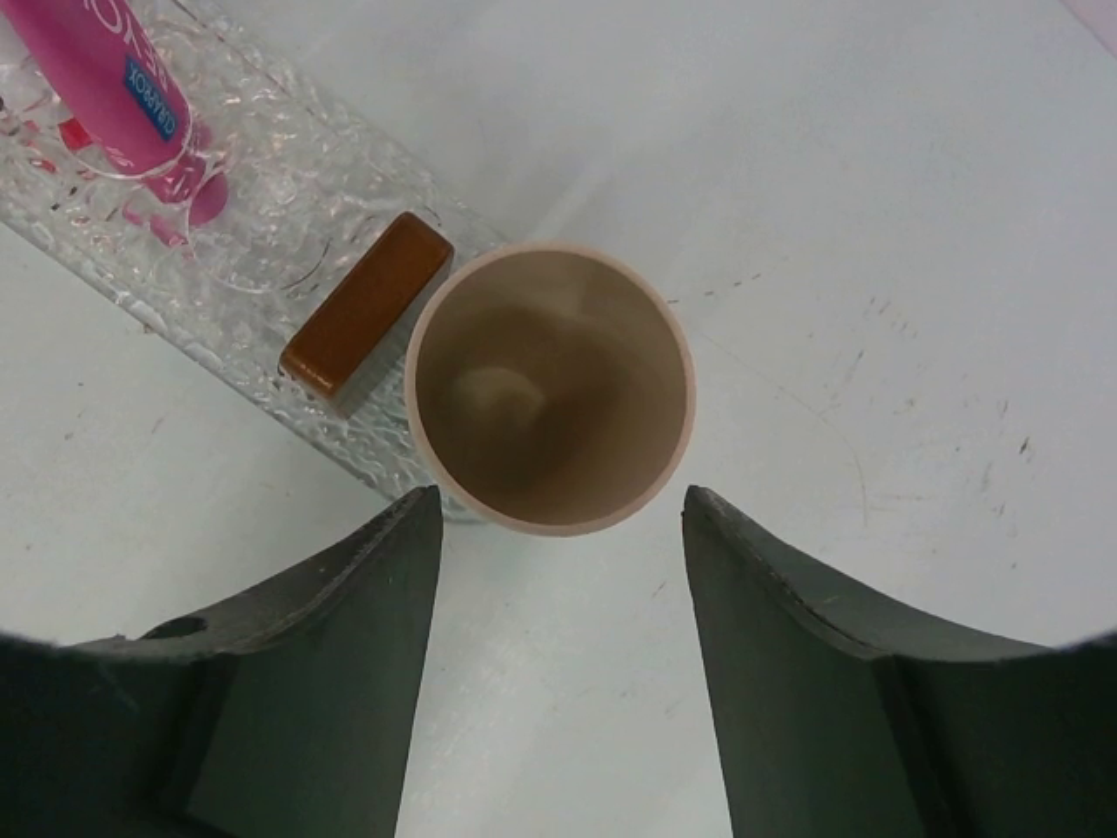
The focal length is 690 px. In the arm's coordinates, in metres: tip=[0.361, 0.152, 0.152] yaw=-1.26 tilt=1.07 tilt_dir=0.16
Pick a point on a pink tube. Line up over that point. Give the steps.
Pink tube: at (91, 48)
Spot straight below the gripper: (531, 507)
Error right in the picture ≈ -0.107 m
Error up in the picture ≈ 0.104 m
Picture right, in the arm's axes = (cos(yaw), sin(yaw)) = (cos(-1.26), sin(-1.26)) = (0.306, -0.952)
Picture up, in the arm's axes = (-sin(yaw), cos(yaw)) = (0.952, 0.306)
Move = error right × picture right + error up × picture up = -0.107 × (0.306, -0.952) + 0.104 × (0.952, 0.306) = (0.066, 0.134) m
Target = tip + move = (0.361, 0.152) + (0.066, 0.134) = (0.427, 0.286) m
Distance to move = √(0.066² + 0.134²) = 0.149 m
Lined up to begin with (within 0.02 m)? 0.149 ≥ 0.02, so no
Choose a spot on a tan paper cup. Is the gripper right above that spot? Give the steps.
Tan paper cup: at (552, 374)
Spot straight below the gripper: (531, 507)
Error right in the picture ≈ 0.022 m
Error up in the picture ≈ 0.054 m
Picture right, in the arm's axes = (cos(yaw), sin(yaw)) = (cos(-1.26), sin(-1.26)) = (0.306, -0.952)
Picture up, in the arm's axes = (-sin(yaw), cos(yaw)) = (0.952, 0.306)
Move = error right × picture right + error up × picture up = 0.022 × (0.306, -0.952) + 0.054 × (0.952, 0.306) = (0.058, -0.004) m
Target = tip + move = (0.361, 0.152) + (0.058, -0.004) = (0.419, 0.148) m
Distance to move = √(0.058² + (-0.004)²) = 0.058 m
Lined up (within 0.02 m)? 0.058 ≥ 0.02, so no
